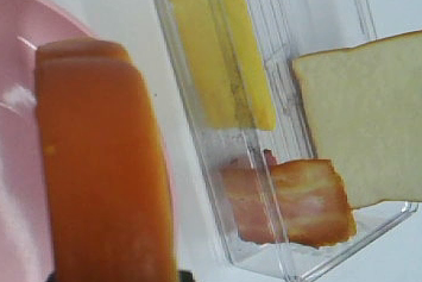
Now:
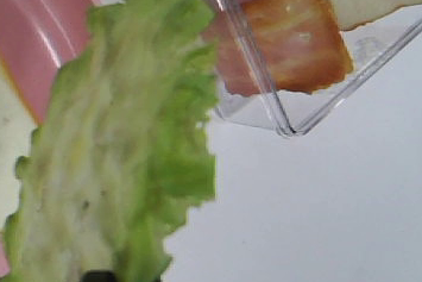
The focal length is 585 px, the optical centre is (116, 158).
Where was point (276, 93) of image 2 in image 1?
[288, 244]
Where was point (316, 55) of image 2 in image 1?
[326, 216]
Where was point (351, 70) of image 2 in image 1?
[353, 233]
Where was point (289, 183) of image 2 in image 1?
out of view
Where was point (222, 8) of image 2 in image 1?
[253, 167]
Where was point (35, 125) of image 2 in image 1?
hidden
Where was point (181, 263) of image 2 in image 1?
out of view
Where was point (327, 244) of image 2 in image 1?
out of view
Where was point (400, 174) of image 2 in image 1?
out of view
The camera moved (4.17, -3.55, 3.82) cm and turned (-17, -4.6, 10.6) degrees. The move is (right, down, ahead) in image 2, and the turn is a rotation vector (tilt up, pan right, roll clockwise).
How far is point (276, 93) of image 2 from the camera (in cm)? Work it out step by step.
In image 1: (288, 244)
Lens distortion: small
With the camera's turn undone = (288, 244) rotated by (17, 4.6, -10.6) degrees = (339, 31)
Parallax in x = 339 - 276 = 63 px
Pixels from centre = 339 - 116 = 223 px
Depth = (focal length * move right - pixels from centre * move ahead) / parallax = (585 * 4.17 - 223 * 3.82) / 63 = (2439.45 - 851.86) / 63 = 1587.59 / 63 = 25.2 cm
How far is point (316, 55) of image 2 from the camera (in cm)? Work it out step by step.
In image 1: (326, 216)
Lens distortion: small
With the camera's turn undone = (326, 216) rotated by (17, 4.6, -10.6) degrees = (378, -7)
Parallax in x = 378 - 316 = 62 px
Pixels from centre = 378 - 116 = 262 px
Depth = (focal length * move right - pixels from centre * move ahead) / parallax = (585 * 4.17 - 262 * 3.82) / 62 = (2439.45 - 1000.84) / 62 = 1438.61 / 62 = 23.2 cm
